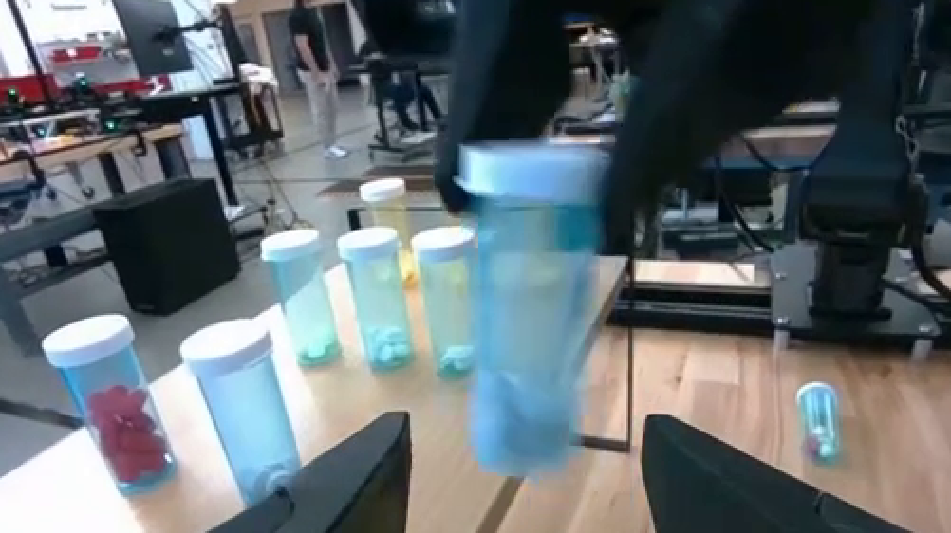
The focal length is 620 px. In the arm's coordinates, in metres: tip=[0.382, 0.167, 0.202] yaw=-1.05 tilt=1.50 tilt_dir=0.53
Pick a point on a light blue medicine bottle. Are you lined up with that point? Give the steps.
Light blue medicine bottle: at (530, 181)
Going straight down, the gripper lands at: (539, 444)
Gap right in the picture ≈ 0.002 m
Gap up in the picture ≈ -0.004 m
Picture right, in the arm's axes = (cos(yaw), sin(yaw)) = (cos(-1.05), sin(-1.05)) = (0.498, -0.867)
Picture up, in the arm's axes = (-sin(yaw), cos(yaw)) = (0.867, 0.498)
Move = gap right × picture right + gap up × picture up = 0.002 × (0.498, -0.867) + (-0.004) × (0.867, 0.498) = (-0.002, -0.004) m
Target = tip + move = (0.382, 0.167) + (-0.002, -0.004) = (0.380, 0.163) m
Distance to move = √((-0.002)² + (-0.004)²) = 0.004 m
Lined up (within 0.02 m)? 0.004 < 0.02, so yes
